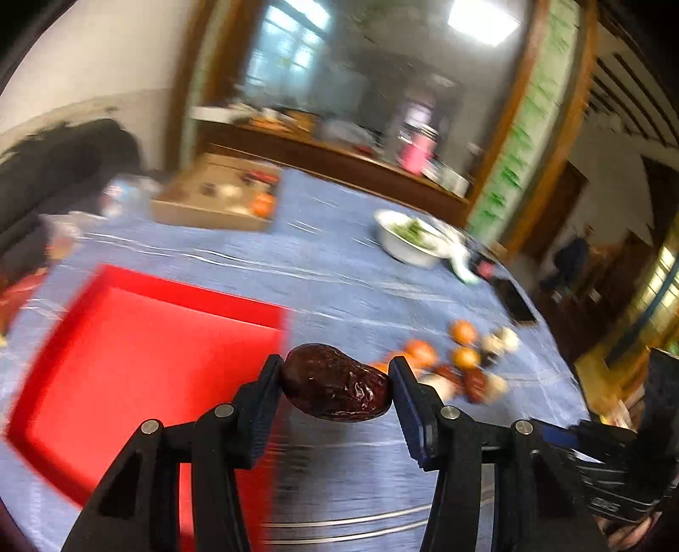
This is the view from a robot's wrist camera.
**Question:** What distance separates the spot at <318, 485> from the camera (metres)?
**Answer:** 0.160

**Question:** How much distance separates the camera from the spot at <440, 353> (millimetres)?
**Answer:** 313

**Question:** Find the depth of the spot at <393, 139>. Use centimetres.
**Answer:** 78.5

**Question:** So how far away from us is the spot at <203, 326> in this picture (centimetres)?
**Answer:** 23.8

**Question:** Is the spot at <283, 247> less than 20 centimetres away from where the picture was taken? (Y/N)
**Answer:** N.

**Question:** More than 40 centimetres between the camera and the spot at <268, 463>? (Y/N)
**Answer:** N.

